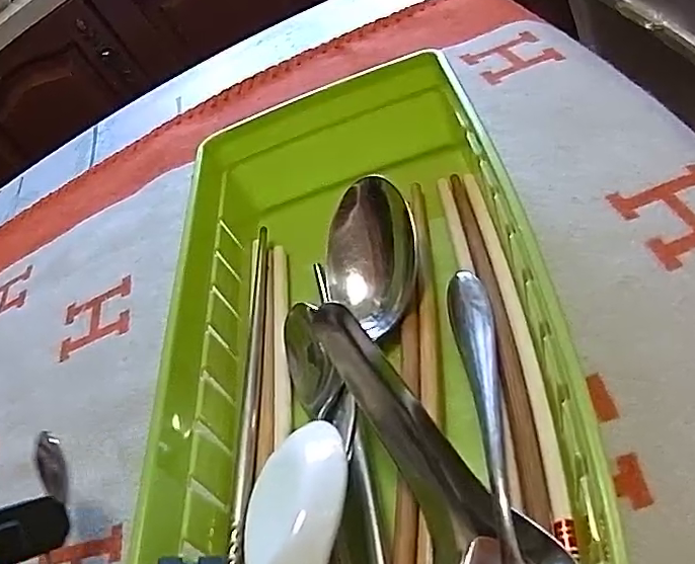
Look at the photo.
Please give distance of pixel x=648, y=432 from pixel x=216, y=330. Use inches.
Approx. 5.8 in
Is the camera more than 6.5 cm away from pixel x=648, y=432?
Yes
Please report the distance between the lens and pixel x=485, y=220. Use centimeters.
Approx. 23.2 cm
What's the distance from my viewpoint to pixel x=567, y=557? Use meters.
Approx. 0.129 m
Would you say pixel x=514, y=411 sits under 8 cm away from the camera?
No
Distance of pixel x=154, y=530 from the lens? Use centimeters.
Approx. 14.7 cm
